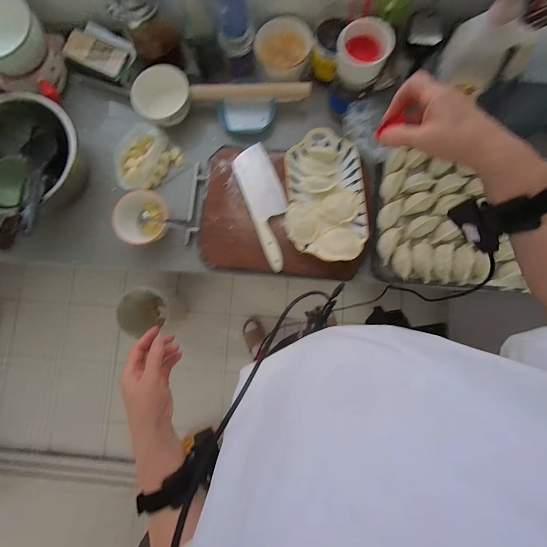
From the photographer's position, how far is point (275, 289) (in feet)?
4.384

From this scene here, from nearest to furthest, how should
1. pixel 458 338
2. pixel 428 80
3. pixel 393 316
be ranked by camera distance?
pixel 428 80, pixel 458 338, pixel 393 316

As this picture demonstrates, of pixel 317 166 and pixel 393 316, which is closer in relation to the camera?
pixel 317 166

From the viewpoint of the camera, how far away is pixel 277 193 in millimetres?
566

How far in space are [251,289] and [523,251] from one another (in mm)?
1175

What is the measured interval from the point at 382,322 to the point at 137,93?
131.3 cm

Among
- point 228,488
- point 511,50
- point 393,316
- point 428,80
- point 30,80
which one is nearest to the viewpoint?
point 228,488

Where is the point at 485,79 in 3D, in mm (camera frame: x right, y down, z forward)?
(358, -328, 420)

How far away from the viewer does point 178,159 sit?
0.613m

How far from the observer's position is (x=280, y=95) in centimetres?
58.7

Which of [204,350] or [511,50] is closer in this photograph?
[511,50]

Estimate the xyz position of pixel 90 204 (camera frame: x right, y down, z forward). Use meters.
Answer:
(-0.577, -0.218, 0.782)

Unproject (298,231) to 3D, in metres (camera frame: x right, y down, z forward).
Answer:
(0.053, -0.091, 0.541)

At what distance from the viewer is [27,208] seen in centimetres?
51.7

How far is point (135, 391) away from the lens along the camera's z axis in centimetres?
32.6

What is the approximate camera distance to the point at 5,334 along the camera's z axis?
4.675 ft

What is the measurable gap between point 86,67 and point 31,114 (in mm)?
173

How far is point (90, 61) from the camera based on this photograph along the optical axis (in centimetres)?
60.3

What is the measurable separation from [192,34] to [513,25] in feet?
1.934

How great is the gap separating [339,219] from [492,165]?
0.308m

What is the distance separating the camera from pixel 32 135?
611 mm

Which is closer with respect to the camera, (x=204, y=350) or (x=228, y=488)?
(x=228, y=488)

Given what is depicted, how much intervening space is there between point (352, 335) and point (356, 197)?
0.326 meters
